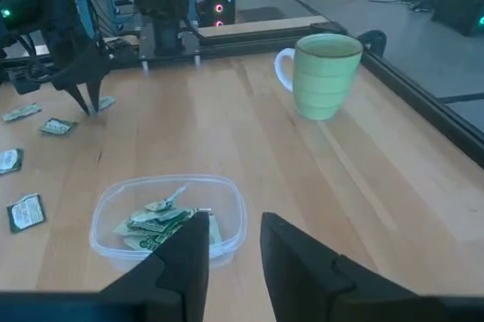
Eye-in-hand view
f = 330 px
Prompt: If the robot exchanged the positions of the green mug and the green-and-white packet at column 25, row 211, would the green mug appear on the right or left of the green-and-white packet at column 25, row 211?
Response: Left.

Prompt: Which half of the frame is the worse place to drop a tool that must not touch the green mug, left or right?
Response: Right.

